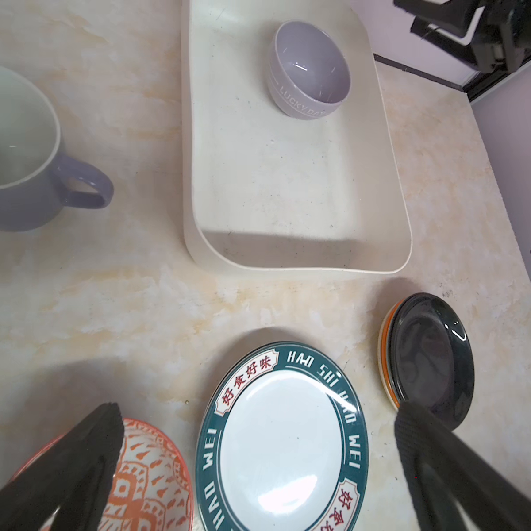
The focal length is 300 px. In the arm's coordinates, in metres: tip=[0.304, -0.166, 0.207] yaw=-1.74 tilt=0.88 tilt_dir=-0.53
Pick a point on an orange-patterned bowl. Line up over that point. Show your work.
Orange-patterned bowl: at (149, 502)
Going straight down, the gripper lands at: (164, 388)
Error right in the picture ≈ -0.004 m
Error up in the picture ≈ -0.077 m
Picture right, in the arm's axes = (cos(yaw), sin(yaw)) = (cos(-1.74), sin(-1.74)) = (-0.168, -0.986)
Picture up, in the arm's axes = (-sin(yaw), cos(yaw)) = (0.986, -0.168)
Move = error right × picture right + error up × picture up = -0.004 × (-0.168, -0.986) + (-0.077) × (0.986, -0.168) = (-0.075, 0.017) m
Goal = tip + move = (0.304, -0.166) + (-0.075, 0.017) = (0.229, -0.149) m
Length of the move = √((-0.075)² + 0.017²) = 0.077 m
Lined up before moving (within 0.02 m)? 0.077 ≥ 0.02, so no
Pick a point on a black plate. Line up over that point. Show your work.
Black plate: at (429, 358)
Going straight down, the gripper lands at: (164, 388)
Error right in the picture ≈ 0.321 m
Error up in the picture ≈ 0.024 m
Picture right, in the arm's axes = (cos(yaw), sin(yaw)) = (cos(-1.74), sin(-1.74)) = (-0.168, -0.986)
Picture up, in the arm's axes = (-sin(yaw), cos(yaw)) = (0.986, -0.168)
Move = error right × picture right + error up × picture up = 0.321 × (-0.168, -0.986) + 0.024 × (0.986, -0.168) = (-0.030, -0.321) m
Goal = tip + move = (0.304, -0.166) + (-0.030, -0.321) = (0.274, -0.487) m
Length of the move = √((-0.030)² + (-0.321)²) = 0.322 m
Lined up before moving (within 0.02 m)? 0.322 ≥ 0.02, so no
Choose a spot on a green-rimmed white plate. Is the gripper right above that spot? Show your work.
Green-rimmed white plate: at (282, 452)
Going straight down, the gripper lands at: (164, 388)
Error right in the picture ≈ 0.119 m
Error up in the picture ≈ -0.058 m
Picture right, in the arm's axes = (cos(yaw), sin(yaw)) = (cos(-1.74), sin(-1.74)) = (-0.168, -0.986)
Picture up, in the arm's axes = (-sin(yaw), cos(yaw)) = (0.986, -0.168)
Move = error right × picture right + error up × picture up = 0.119 × (-0.168, -0.986) + (-0.058) × (0.986, -0.168) = (-0.077, -0.108) m
Goal = tip + move = (0.304, -0.166) + (-0.077, -0.108) = (0.227, -0.274) m
Length of the move = √((-0.077)² + (-0.108)²) = 0.133 m
Lined up (within 0.02 m)? 0.133 ≥ 0.02, so no
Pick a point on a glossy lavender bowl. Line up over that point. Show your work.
Glossy lavender bowl: at (309, 80)
Going straight down, the gripper lands at: (164, 388)
Error right in the picture ≈ 0.156 m
Error up in the picture ≈ 0.369 m
Picture right, in the arm's axes = (cos(yaw), sin(yaw)) = (cos(-1.74), sin(-1.74)) = (-0.168, -0.986)
Picture up, in the arm's axes = (-sin(yaw), cos(yaw)) = (0.986, -0.168)
Move = error right × picture right + error up × picture up = 0.156 × (-0.168, -0.986) + 0.369 × (0.986, -0.168) = (0.338, -0.216) m
Goal = tip + move = (0.304, -0.166) + (0.338, -0.216) = (0.642, -0.382) m
Length of the move = √(0.338² + (-0.216)²) = 0.401 m
Lined up before moving (within 0.02 m)? 0.401 ≥ 0.02, so no
